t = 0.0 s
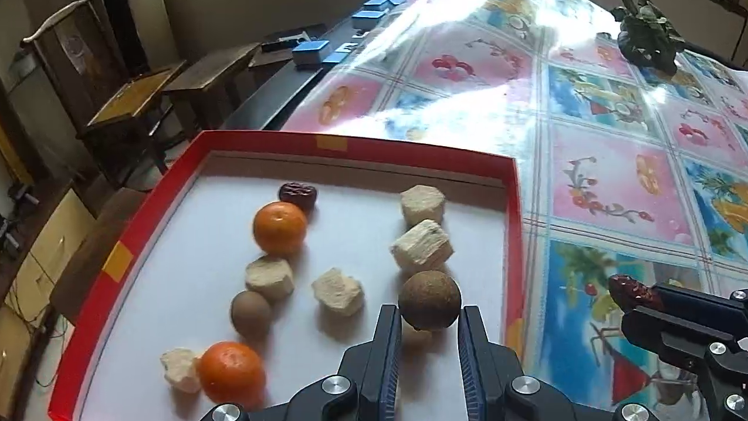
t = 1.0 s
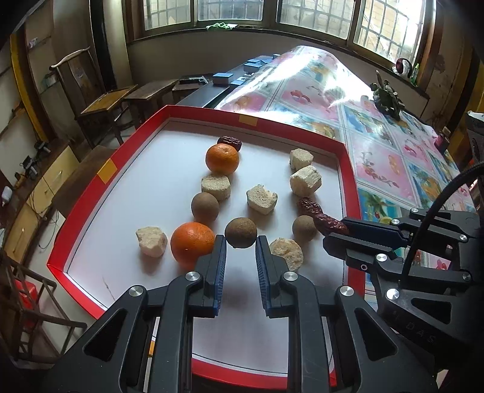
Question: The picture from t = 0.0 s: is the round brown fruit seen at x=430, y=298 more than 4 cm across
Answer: no

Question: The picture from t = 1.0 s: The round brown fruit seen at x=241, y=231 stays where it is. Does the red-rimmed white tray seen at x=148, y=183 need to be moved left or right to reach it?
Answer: right

